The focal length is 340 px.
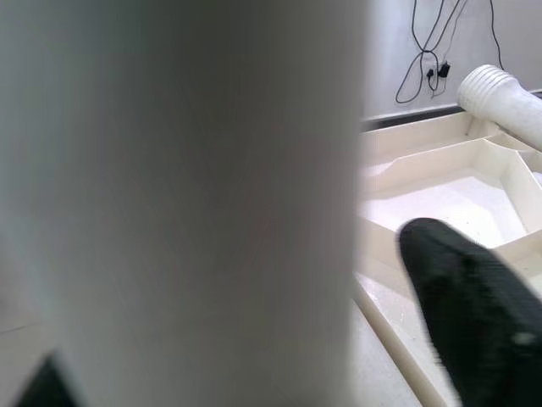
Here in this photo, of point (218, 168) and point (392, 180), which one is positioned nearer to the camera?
point (218, 168)

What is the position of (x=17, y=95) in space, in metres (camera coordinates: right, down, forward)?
(-0.043, -0.018, 0.058)

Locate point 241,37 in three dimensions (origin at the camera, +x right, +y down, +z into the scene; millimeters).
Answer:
(-3, -18, 39)

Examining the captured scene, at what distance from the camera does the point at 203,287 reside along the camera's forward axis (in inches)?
1.98

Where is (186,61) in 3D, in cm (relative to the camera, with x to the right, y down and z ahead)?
(-1.0, -1.6, 3.9)

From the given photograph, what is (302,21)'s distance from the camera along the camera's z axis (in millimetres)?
65

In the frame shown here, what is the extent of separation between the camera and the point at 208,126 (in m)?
0.042

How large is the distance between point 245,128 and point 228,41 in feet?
0.033

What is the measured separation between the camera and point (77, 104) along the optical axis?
0.179 feet

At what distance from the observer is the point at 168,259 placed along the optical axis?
0.156ft

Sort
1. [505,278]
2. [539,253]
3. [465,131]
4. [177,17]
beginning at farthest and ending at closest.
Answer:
[465,131]
[539,253]
[505,278]
[177,17]

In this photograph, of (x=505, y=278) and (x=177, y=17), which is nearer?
(x=177, y=17)

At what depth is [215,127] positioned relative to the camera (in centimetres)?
4.2

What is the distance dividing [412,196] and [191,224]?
295 mm

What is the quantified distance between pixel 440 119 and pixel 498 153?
7.0cm

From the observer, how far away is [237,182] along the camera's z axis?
0.045 m

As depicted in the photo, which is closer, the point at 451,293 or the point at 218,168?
the point at 218,168

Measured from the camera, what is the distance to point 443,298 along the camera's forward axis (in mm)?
72

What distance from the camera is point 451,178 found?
0.328 meters

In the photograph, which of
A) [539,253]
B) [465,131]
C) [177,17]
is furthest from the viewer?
[465,131]

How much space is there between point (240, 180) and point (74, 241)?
0.024 meters

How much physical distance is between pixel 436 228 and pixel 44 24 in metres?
0.091
